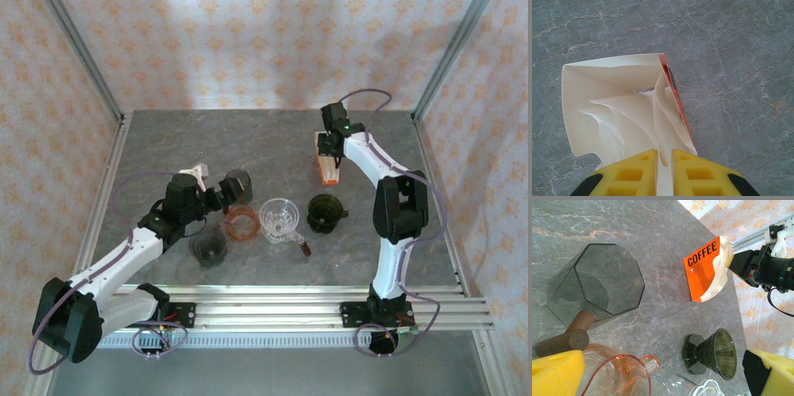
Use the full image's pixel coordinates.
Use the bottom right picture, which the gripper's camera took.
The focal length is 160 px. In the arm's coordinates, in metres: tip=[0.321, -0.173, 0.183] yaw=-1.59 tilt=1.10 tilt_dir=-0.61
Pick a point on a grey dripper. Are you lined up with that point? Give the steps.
Grey dripper: at (700, 354)
Going straight down, the gripper lands at: (565, 361)
Error right in the picture ≈ 0.253 m
Error up in the picture ≈ 0.014 m
Picture right, in the arm's axes = (cos(yaw), sin(yaw)) = (cos(-1.59), sin(-1.59)) = (-0.019, -1.000)
Picture up, in the arm's axes = (-sin(yaw), cos(yaw)) = (1.000, -0.019)
Move = error right · picture right + error up · picture up = 0.253 · (-0.019, -1.000) + 0.014 · (1.000, -0.019) = (0.009, -0.253) m
New position = tip + move = (0.321, -0.173) + (0.009, -0.253) = (0.330, -0.426) m
Distance to move = √(0.009² + (-0.253)²) = 0.253 m
Lined up (within 0.02 m)? 0.253 ≥ 0.02, so no
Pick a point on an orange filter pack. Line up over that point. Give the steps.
Orange filter pack: at (704, 269)
Going straight down, the gripper lands at: (565, 361)
Error right in the picture ≈ 0.258 m
Error up in the picture ≈ 0.217 m
Picture right, in the arm's axes = (cos(yaw), sin(yaw)) = (cos(-1.59), sin(-1.59)) = (-0.019, -1.000)
Picture up, in the arm's axes = (-sin(yaw), cos(yaw)) = (1.000, -0.019)
Move = error right · picture right + error up · picture up = 0.258 · (-0.019, -1.000) + 0.217 · (1.000, -0.019) = (0.212, -0.262) m
New position = tip + move = (0.321, -0.173) + (0.212, -0.262) = (0.533, -0.435) m
Distance to move = √(0.212² + (-0.262)²) = 0.337 m
Lined up before the move (within 0.02 m)? 0.337 ≥ 0.02, so no
